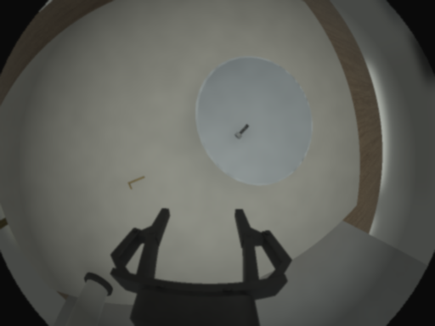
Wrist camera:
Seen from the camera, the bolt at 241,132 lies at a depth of 22 cm.
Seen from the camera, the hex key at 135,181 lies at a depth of 21 cm.
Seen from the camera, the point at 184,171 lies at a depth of 22 cm.
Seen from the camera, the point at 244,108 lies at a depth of 23 cm.
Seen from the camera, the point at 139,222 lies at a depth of 22 cm.
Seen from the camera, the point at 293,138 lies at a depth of 23 cm.
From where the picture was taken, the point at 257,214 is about 26 cm away.
